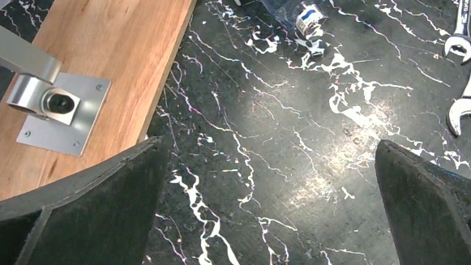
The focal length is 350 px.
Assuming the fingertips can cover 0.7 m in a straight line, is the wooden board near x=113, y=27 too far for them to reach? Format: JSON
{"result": false}
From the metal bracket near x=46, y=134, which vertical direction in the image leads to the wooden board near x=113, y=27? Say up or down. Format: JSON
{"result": "up"}
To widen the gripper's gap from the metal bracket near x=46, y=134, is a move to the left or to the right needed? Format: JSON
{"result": "right"}
